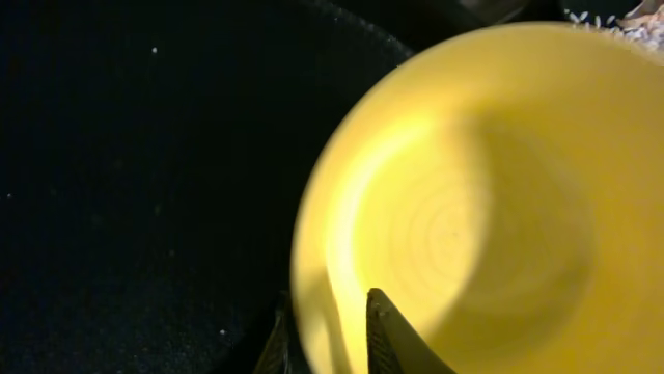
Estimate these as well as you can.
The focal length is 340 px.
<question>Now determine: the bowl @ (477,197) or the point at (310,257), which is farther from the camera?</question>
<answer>the bowl @ (477,197)</answer>
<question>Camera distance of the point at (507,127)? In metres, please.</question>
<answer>around 0.125 m</answer>
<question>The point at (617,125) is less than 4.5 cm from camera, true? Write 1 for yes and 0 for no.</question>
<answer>0</answer>
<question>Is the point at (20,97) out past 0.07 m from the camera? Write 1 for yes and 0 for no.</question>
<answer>1</answer>
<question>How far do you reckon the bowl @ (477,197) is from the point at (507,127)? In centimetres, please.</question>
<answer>around 2.8 cm</answer>
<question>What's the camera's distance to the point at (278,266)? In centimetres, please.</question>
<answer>around 12.5 cm</answer>
